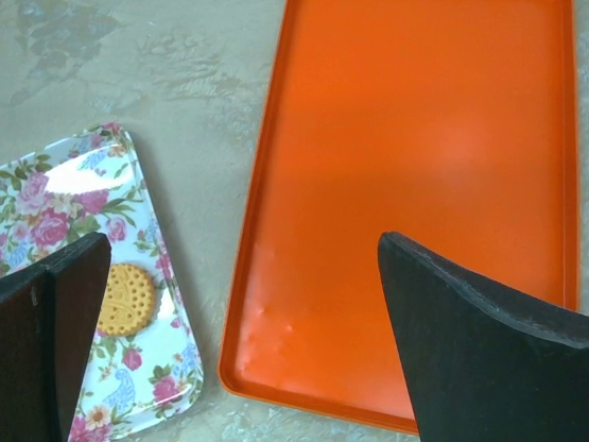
Seen through the back of a slide of this image, which side holds the orange tray located at 418,145, left or right?
Left.
If someone said the camera shows the yellow patterned cookie located at 127,306 on the gripper's right, would you disagree or agree?
Disagree.
